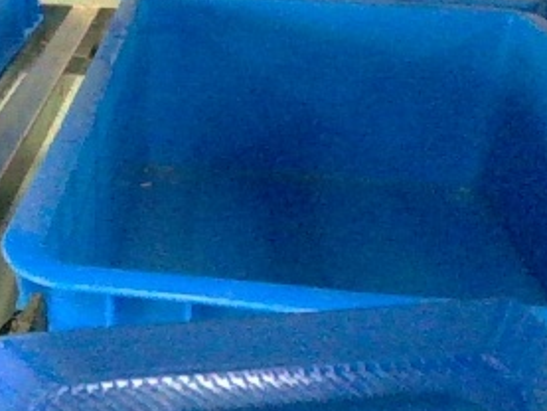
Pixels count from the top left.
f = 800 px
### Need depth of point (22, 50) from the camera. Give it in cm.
The depth is 95.3 cm.

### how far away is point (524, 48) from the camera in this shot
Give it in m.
Roughly 0.632 m from the viewpoint.

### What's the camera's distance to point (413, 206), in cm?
The depth is 67.5 cm.

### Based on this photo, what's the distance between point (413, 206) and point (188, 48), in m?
About 0.226 m.

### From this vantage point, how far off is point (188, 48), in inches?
Roughly 25.6 in.

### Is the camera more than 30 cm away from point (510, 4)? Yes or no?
Yes

